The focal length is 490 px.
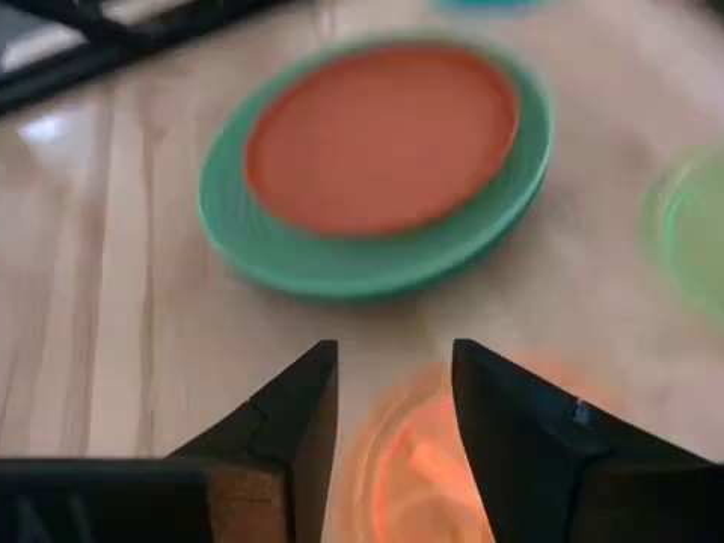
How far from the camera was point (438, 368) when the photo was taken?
0.944ft

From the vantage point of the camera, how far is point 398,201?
12.33 inches

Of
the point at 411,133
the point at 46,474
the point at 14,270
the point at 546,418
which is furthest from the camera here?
the point at 14,270

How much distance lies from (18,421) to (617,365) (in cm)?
38.9

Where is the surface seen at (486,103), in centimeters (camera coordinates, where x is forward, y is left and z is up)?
(34.1, -8.6, 11.6)

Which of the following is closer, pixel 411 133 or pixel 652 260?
pixel 652 260

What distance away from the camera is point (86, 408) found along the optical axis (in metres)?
0.325

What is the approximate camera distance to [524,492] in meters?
0.072

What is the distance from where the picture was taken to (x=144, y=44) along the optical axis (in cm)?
55.6

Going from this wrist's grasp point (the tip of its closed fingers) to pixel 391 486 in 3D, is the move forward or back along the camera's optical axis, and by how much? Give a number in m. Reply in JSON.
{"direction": "forward", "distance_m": 0.149}

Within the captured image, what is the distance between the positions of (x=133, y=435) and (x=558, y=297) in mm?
280

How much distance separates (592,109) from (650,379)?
0.695ft

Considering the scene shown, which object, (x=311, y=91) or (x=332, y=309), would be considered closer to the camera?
(x=332, y=309)

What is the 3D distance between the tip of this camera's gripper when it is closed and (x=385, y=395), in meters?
0.185

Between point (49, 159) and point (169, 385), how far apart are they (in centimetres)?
33.6

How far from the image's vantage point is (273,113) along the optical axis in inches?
15.27

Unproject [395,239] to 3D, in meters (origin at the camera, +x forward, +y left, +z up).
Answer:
(0.308, -0.021, 0.020)

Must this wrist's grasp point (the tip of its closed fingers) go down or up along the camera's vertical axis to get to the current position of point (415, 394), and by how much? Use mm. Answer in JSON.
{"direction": "down", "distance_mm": 51}

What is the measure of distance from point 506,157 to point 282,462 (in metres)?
0.285

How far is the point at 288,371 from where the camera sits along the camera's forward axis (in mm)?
87

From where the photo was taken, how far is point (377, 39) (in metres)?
0.397

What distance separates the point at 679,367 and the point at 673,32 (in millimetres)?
290

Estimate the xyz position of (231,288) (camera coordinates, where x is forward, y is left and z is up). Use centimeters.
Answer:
(35.3, 9.5, -1.3)

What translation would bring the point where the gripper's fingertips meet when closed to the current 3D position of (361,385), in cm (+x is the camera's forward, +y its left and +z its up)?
(18.3, 0.7, -4.9)

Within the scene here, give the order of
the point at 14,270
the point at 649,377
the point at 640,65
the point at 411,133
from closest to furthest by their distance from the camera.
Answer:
the point at 649,377
the point at 411,133
the point at 640,65
the point at 14,270

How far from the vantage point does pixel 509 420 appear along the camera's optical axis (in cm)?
7.7
